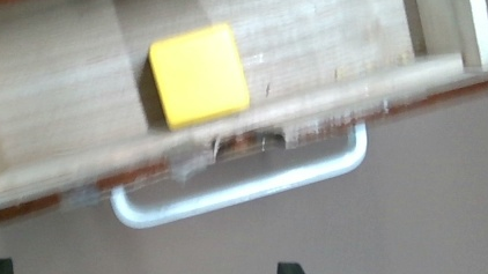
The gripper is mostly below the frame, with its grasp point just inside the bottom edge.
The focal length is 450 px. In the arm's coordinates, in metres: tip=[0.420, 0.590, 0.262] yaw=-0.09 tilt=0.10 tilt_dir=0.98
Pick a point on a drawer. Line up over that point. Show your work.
Drawer: at (356, 15)
Going straight down, the gripper lands at: (151, 198)
Error right in the image ~ 0.143 m
Error up in the image ~ 0.119 m
Image right, in the arm's axes = (cos(yaw), sin(yaw)) = (cos(-0.09), sin(-0.09)) = (0.996, -0.090)
Image up, in the arm's axes = (-sin(yaw), cos(yaw)) = (0.090, 0.996)
Move = error right * image right + error up * image up = 0.143 * (0.996, -0.090) + 0.119 * (0.090, 0.996) = (0.153, 0.106) m
New position = tip + move = (0.420, 0.590) + (0.153, 0.106) = (0.573, 0.696) m
Length of the move = sqrt(0.153**2 + 0.106**2) = 0.186 m
Lined up to begin with (within 0.02 m)? 0.186 >= 0.02, so no
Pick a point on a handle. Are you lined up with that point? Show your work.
Handle: at (328, 167)
Going straight down, the gripper lands at: (151, 198)
Error right in the image ~ 0.113 m
Error up in the image ~ 0.019 m
Image right, in the arm's axes = (cos(yaw), sin(yaw)) = (cos(-0.09), sin(-0.09)) = (0.996, -0.090)
Image up, in the arm's axes = (-sin(yaw), cos(yaw)) = (0.090, 0.996)
Move = error right * image right + error up * image up = 0.113 * (0.996, -0.090) + 0.019 * (0.090, 0.996) = (0.114, 0.009) m
New position = tip + move = (0.420, 0.590) + (0.114, 0.009) = (0.534, 0.599) m
Length of the move = sqrt(0.114**2 + 0.009**2) = 0.114 m
Lined up (within 0.02 m)? 0.114 >= 0.02, so no
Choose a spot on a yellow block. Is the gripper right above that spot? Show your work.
Yellow block: at (197, 67)
Going straight down, the gripper lands at: (151, 198)
Error right in the image ~ 0.028 m
Error up in the image ~ 0.082 m
Image right, in the arm's axes = (cos(yaw), sin(yaw)) = (cos(-0.09), sin(-0.09)) = (0.996, -0.090)
Image up, in the arm's axes = (-sin(yaw), cos(yaw)) = (0.090, 0.996)
Move = error right * image right + error up * image up = 0.028 * (0.996, -0.090) + 0.082 * (0.090, 0.996) = (0.035, 0.079) m
New position = tip + move = (0.420, 0.590) + (0.035, 0.079) = (0.455, 0.669) m
Length of the move = sqrt(0.035**2 + 0.079**2) = 0.086 m
Lined up (within 0.02 m)? 0.086 >= 0.02, so no
